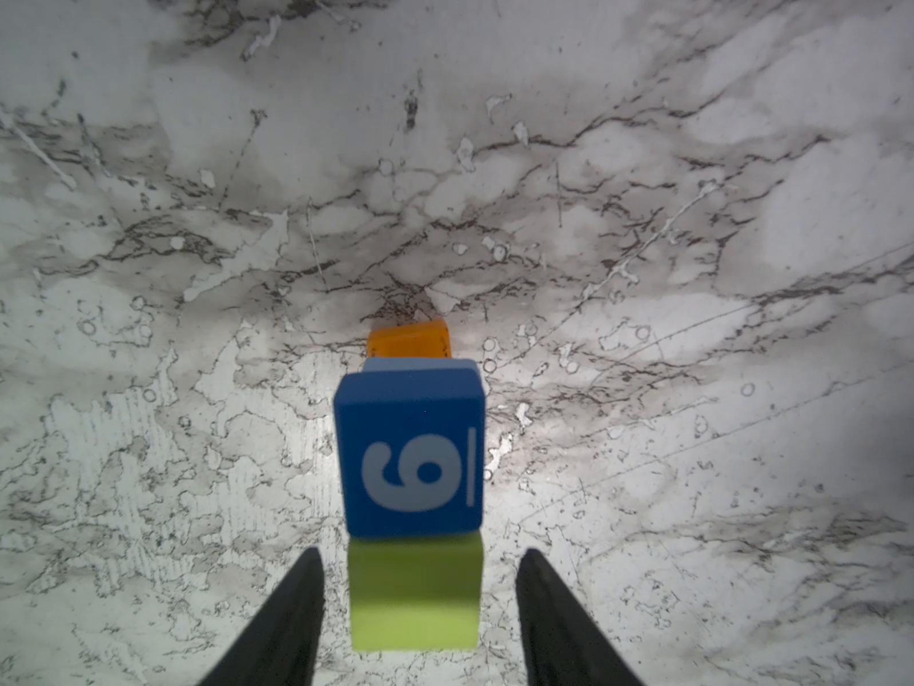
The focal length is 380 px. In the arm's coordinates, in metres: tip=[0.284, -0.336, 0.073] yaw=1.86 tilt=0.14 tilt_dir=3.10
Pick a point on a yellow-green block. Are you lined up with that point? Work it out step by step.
Yellow-green block: at (416, 579)
Spot straight below the gripper: (415, 574)
Offset right in the image ≈ 0.000 m
Offset up in the image ≈ 0.005 m
Image right, in the arm's axes = (cos(yaw), sin(yaw)) = (cos(1.86), sin(1.86)) = (-0.285, 0.958)
Image up, in the arm's axes = (-sin(yaw), cos(yaw)) = (-0.958, -0.285)
Move = offset right × image right + offset up × image up = 0.000 × (-0.285, 0.958) + 0.005 × (-0.958, -0.285) = (-0.005, -0.001) m
New position = tip + move = (0.284, -0.336) + (-0.005, -0.001) = (0.279, -0.337) m
Distance to move = √((-0.005)² + (-0.001)²) = 0.005 m
Lined up (within 0.02 m)? 0.005 < 0.02, so yes
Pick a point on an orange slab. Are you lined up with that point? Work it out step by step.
Orange slab: at (416, 339)
Spot straight below the gripper: (415, 574)
Offset right in the image ≈ 0.003 m
Offset up in the image ≈ 0.040 m
Image right, in the arm's axes = (cos(yaw), sin(yaw)) = (cos(1.86), sin(1.86)) = (-0.285, 0.958)
Image up, in the arm's axes = (-sin(yaw), cos(yaw)) = (-0.958, -0.285)
Move = offset right × image right + offset up × image up = 0.003 × (-0.285, 0.958) + 0.040 × (-0.958, -0.285) = (-0.039, -0.009) m
New position = tip + move = (0.284, -0.336) + (-0.039, -0.009) = (0.245, -0.345) m
Distance to move = √((-0.039)² + (-0.009)²) = 0.040 m
Lined up (within 0.02 m)? 0.040 ≥ 0.02, so no
